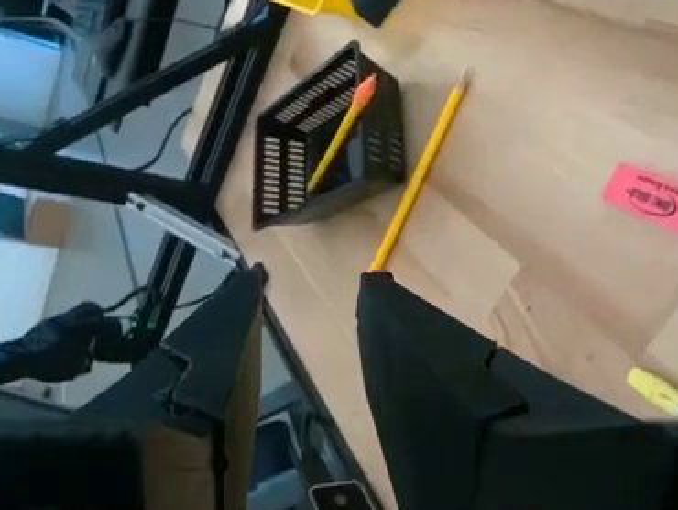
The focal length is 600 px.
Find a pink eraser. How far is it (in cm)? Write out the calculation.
Location: (653, 197)
Edges: (649, 221), (666, 179)
Size in pixels = √((666 - 649)² + (221 - 179)²) = 45 px
True size ≈ 2.1 cm
Distance = focal length · true size / size in pixels = 600 · 2.1 / 45 = 28.0 cm
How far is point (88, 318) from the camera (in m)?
0.82
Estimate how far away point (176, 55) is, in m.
1.03
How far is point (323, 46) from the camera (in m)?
0.58
